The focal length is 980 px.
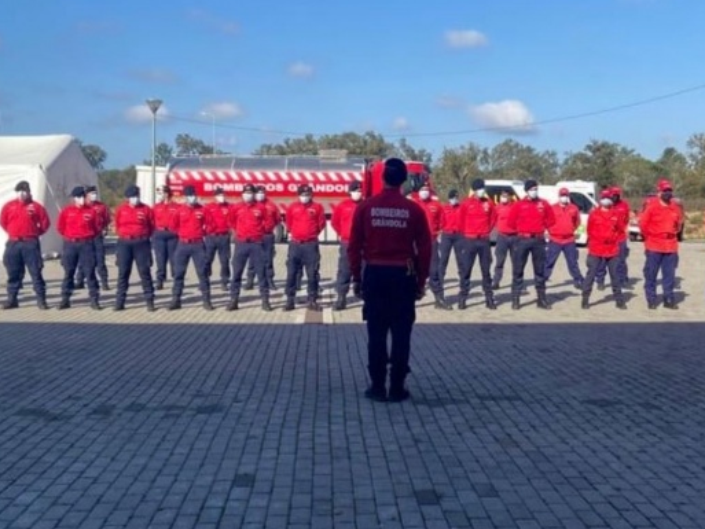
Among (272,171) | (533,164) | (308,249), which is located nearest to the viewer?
(308,249)

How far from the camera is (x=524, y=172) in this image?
234ft

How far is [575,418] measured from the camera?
7.78 meters

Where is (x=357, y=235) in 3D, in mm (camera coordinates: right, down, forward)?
(47, -247, 8354)

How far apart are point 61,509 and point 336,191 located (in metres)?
30.0

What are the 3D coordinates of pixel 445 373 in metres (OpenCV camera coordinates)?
(0.94, 1.09, 9.77)

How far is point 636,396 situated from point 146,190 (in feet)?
96.4

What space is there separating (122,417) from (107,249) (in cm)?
2446

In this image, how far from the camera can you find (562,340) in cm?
1206

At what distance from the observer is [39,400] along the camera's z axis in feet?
27.7

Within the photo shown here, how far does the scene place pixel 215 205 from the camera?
16.5 metres

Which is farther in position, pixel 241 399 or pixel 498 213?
pixel 498 213

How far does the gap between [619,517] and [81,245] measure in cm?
1158

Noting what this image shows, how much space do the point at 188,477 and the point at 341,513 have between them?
119cm

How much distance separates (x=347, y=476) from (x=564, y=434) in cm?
194

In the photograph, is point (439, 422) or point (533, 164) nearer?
point (439, 422)

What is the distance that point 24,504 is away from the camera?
18.3 ft

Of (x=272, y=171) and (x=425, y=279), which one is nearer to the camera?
(x=425, y=279)

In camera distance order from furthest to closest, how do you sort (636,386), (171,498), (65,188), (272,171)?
(272,171)
(65,188)
(636,386)
(171,498)

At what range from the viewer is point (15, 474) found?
20.3 feet

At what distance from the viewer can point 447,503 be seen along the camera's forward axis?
18.3 ft

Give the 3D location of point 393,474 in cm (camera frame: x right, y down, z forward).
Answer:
(26, 133, 615)

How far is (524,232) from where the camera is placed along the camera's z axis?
1499 centimetres
